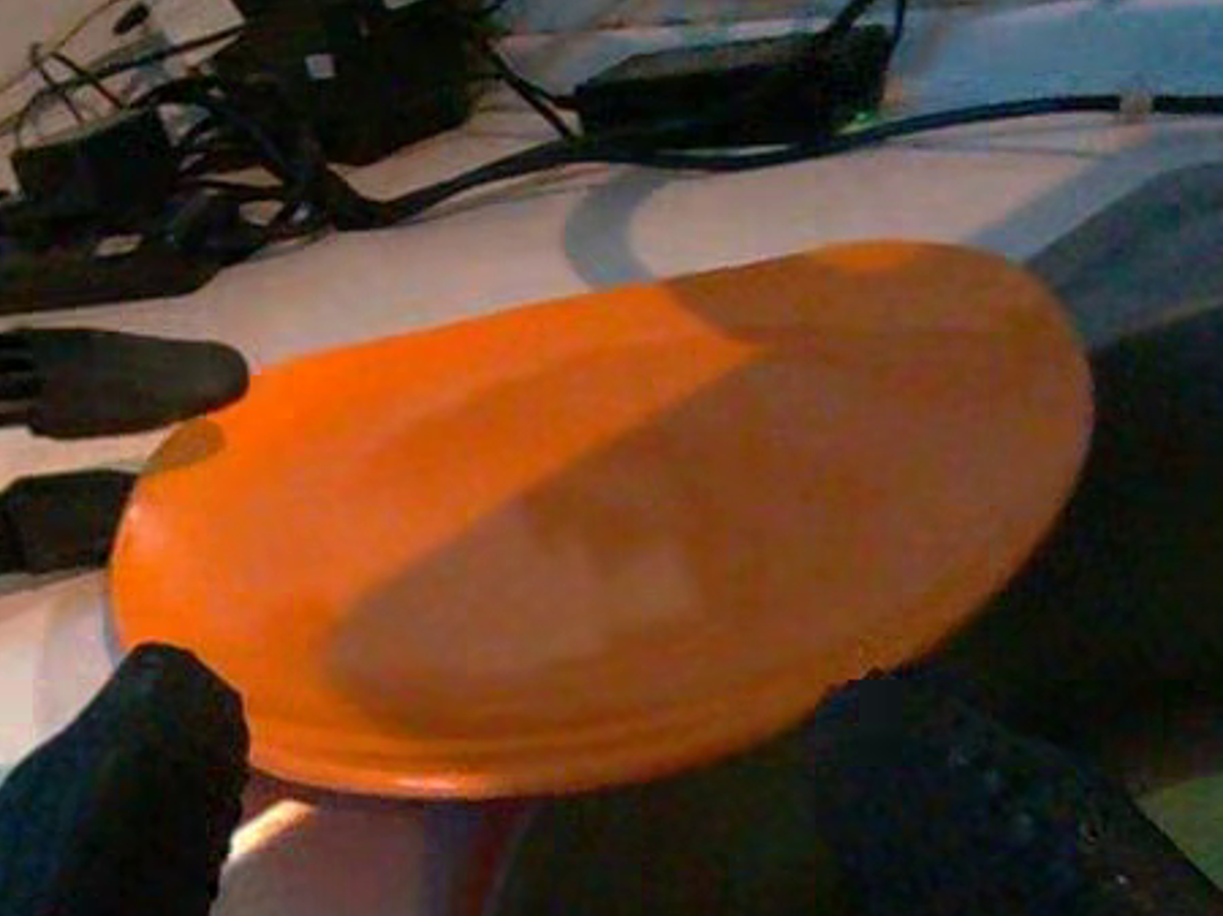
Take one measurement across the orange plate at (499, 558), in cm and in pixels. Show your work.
Physical span ~ 19.6 cm
Opposite edges: (120, 635), (1084, 442)
Span in pixels = sqrt((1084 - 120)**2 + (635 - 442)**2) = 983 px
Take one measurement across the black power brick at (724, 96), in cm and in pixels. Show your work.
Physical span ~ 13.5 cm
Opposite edges: (578, 115), (883, 77)
Span in pixels = sqrt((883 - 578)**2 + (115 - 77)**2) = 307 px
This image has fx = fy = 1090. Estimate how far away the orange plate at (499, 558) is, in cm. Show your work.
Distance from the camera = focal length * physical span / span in pixels = 1090 * 19.6 / 983 = 21.7 cm
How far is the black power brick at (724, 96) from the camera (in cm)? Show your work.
Distance from the camera = focal length * physical span / span in pixels = 1090 * 13.5 / 307 = 47.9 cm
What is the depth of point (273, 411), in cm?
29.7
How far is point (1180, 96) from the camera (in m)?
0.363
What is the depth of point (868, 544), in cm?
20.1
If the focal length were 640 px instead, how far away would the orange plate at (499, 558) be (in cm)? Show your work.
Distance from the camera = focal length * physical span / span in pixels = 640 * 19.6 / 983 = 12.8 cm
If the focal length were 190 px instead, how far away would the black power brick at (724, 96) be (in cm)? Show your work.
Distance from the camera = focal length * physical span / span in pixels = 190 * 13.5 / 307 = 8.4 cm
